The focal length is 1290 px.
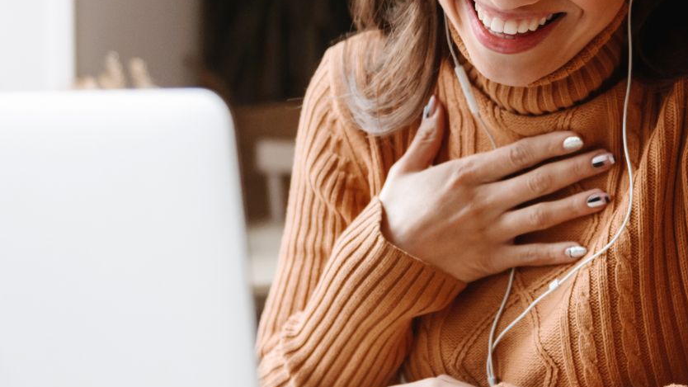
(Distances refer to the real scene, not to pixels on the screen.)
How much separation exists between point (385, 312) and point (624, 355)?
0.20 meters

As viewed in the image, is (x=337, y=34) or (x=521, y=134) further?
(x=337, y=34)

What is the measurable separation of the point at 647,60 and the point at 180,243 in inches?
26.6

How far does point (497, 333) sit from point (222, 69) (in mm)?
2308

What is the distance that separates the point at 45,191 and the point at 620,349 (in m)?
0.67

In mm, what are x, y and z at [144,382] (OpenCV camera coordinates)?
(-73, 70, 498)

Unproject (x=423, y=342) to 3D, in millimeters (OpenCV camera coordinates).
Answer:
(72, 133, 1165)

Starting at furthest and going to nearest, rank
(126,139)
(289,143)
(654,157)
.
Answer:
1. (289,143)
2. (654,157)
3. (126,139)

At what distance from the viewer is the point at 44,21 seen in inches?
108

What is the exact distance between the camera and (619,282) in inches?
41.3

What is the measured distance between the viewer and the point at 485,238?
108 cm

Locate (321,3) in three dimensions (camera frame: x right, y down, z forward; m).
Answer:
(-0.06, -0.49, 3.35)

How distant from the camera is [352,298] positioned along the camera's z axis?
110 cm

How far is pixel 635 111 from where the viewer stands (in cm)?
107

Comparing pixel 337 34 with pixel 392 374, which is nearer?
pixel 392 374

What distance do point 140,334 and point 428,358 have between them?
69cm

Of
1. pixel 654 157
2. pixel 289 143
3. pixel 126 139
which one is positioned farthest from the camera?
pixel 289 143

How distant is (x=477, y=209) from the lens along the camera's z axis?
1076mm

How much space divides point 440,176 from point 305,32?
7.54 ft

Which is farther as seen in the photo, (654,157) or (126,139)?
(654,157)

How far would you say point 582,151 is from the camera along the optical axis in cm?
109

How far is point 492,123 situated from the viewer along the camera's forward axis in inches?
44.9

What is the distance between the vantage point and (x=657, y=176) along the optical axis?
104 cm
